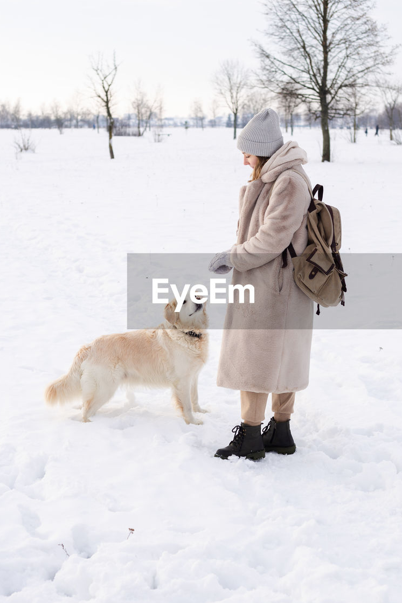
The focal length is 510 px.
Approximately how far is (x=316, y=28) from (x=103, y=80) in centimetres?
1081

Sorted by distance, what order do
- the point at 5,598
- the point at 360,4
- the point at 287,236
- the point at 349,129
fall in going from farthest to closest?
the point at 349,129 → the point at 360,4 → the point at 287,236 → the point at 5,598

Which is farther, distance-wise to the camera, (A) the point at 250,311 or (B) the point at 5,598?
(A) the point at 250,311

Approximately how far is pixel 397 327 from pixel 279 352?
11.8 ft

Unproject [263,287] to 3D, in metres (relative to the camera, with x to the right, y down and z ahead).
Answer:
(0.40, -0.09, 3.26)

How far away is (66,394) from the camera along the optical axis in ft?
13.2

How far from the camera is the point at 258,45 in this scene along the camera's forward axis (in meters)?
24.5

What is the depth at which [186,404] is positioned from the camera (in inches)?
160

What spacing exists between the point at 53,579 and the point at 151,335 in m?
2.02

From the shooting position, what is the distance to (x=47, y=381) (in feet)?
15.6

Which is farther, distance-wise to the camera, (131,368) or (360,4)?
(360,4)

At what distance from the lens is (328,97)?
2566cm

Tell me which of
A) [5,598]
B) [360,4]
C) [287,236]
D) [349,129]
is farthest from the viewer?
[349,129]

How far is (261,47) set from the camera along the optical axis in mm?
24488

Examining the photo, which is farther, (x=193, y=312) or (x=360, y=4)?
(x=360, y=4)

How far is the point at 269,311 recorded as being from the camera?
3.27m

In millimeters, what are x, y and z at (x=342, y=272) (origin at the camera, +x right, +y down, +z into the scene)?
(900, -185, 3270)

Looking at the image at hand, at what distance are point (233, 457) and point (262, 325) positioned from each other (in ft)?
3.12

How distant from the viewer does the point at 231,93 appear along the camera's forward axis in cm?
4913

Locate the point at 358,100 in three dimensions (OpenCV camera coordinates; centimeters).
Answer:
(769, -983, 2498)

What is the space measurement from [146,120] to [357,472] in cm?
7420

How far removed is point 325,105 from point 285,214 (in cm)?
2395

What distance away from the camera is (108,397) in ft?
13.2
